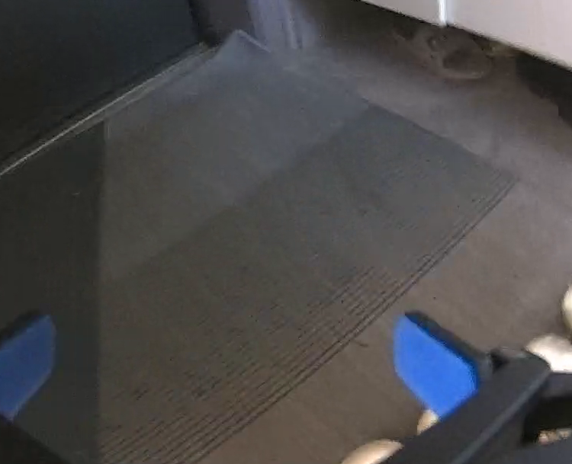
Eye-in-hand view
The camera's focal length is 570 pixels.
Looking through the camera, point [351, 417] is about 24in away.
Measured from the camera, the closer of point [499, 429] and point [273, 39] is point [499, 429].
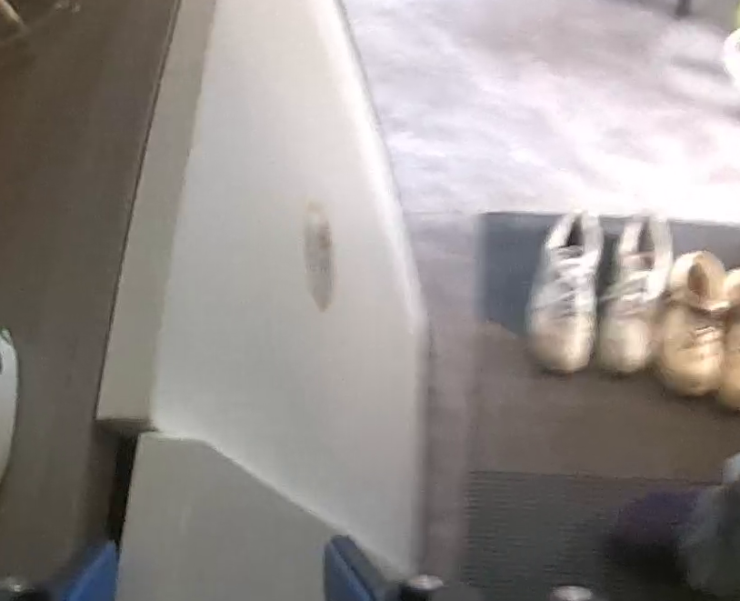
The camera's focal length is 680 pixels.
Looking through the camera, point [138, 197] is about 8in away.
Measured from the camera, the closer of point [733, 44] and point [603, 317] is point [603, 317].
